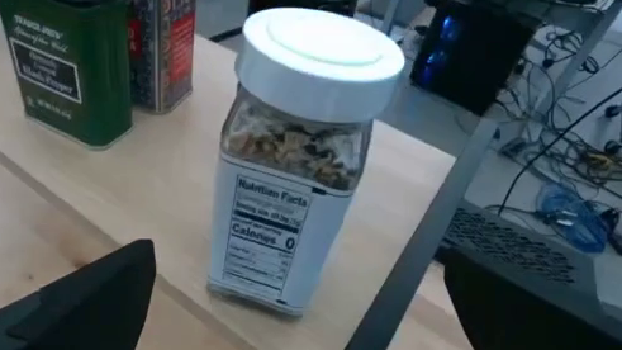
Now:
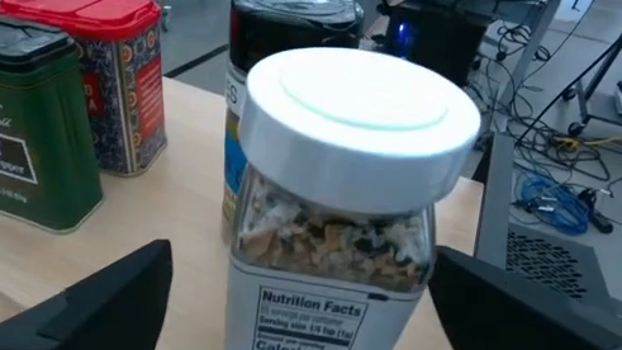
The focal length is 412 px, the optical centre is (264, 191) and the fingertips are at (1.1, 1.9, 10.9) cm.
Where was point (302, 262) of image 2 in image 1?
[268, 158]
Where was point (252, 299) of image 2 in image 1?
[231, 186]
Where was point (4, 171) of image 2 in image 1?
[56, 91]
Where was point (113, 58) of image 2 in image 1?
[154, 8]
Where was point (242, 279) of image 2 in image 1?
[226, 168]
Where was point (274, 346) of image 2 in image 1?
[245, 229]
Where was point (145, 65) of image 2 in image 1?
[180, 17]
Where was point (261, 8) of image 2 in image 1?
out of view
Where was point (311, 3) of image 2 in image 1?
out of view
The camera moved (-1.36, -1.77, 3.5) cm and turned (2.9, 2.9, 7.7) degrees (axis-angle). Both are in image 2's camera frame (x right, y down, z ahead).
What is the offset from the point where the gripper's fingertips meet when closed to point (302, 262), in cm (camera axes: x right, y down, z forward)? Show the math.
In image 1: (268, 158)
Lens distortion: small
With the camera's turn undone = (268, 158) rotated by (-2.9, -2.9, -7.7) degrees = (244, 180)
Disparity in y = 180 - 262 = -82 px
Pixels from centre = 180 - 191 = -11 px
Depth = (focal length * move down - pixels from centre * move ahead) / disparity = (412 * (-1.77) - (-11) * 3.5) / (-82) = (-729.24 - (-38.5)) / (-82) = -690.74 / (-82) = 8.4 cm
Right of the camera = (x - centre x) * depth / focal length = (302 - 264) * 8.4 / 412 = 0.8 cm
Down from the camera = (y - centre y) * depth / focal length = (262 - 191) * 8.4 / 412 = 1.4 cm
From the fingertips = (right, down, depth) - fingertips = (0.8, 1.4, 8.4) - (1.1, 1.9, 10.9) = (-0.3, -0.5, -2.5) cm
Between the fingers? maybe
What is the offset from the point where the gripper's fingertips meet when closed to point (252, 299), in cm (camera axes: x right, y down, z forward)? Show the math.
In image 1: (231, 186)
Lens distortion: small
With the camera's turn undone = (231, 186) rotated by (-2.9, -2.9, -7.7) degrees = (211, 213)
Disparity in y = 213 - 299 = -86 px
Pixels from centre = 213 - 191 = 22 px
Depth = (focal length * move down - pixels from centre * move ahead) / disparity = (412 * (-1.77) - 22 * 3.5) / (-86) = (-729.24 - 77) / (-86) = -806.24 / (-86) = 9.4 cm
Right of the camera = (x - centre x) * depth / focal length = (252 - 264) * 9.4 / 412 = -0.3 cm
Down from the camera = (y - centre y) * depth / focal length = (299 - 191) * 9.4 / 412 = 2.5 cm
From the fingertips = (right, down, depth) - fingertips = (-0.3, 2.5, 9.4) - (1.1, 1.9, 10.9) = (-1.4, 0.6, -1.5) cm
Between the fingers? yes
